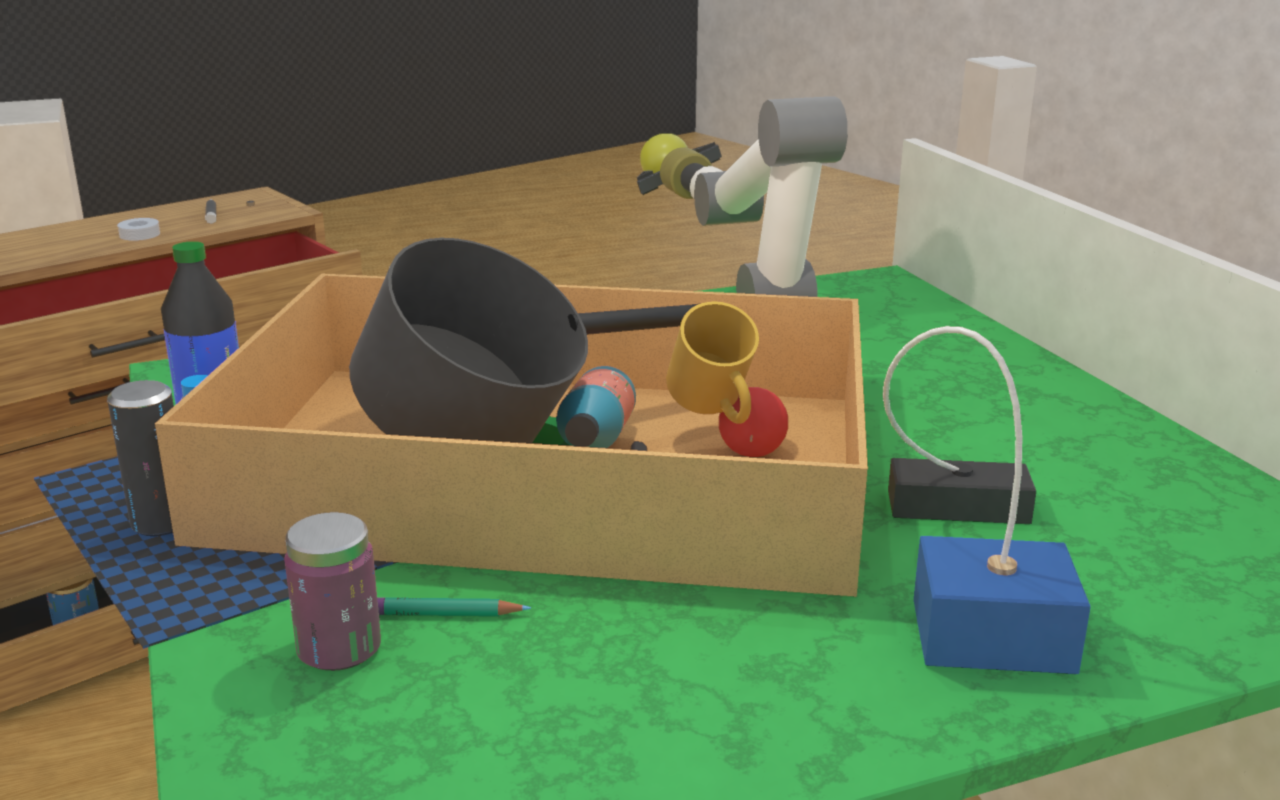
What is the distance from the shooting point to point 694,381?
122.8 cm

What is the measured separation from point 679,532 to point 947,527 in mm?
275

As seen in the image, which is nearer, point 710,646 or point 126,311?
point 710,646

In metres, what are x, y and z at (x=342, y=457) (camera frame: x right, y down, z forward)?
(-0.251, 0.049, 1.094)

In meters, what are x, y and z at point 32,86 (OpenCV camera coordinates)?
(-1.877, -0.969, 4.005)

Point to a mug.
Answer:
(716, 343)

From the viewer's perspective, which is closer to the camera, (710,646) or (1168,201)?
(710,646)

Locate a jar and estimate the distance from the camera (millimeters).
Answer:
(332, 591), 956 millimeters

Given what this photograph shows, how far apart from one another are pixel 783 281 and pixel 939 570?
537 mm

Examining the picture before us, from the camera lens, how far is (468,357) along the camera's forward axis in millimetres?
1319

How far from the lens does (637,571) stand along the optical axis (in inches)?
43.34

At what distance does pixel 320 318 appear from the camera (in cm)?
145.4

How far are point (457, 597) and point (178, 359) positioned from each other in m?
0.427

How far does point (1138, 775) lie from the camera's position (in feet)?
5.074

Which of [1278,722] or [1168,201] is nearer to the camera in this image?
[1278,722]

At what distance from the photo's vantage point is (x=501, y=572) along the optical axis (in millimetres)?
1120

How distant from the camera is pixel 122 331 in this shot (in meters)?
1.894

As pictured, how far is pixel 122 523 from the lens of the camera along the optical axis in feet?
3.903

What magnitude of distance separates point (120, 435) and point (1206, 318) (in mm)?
1064
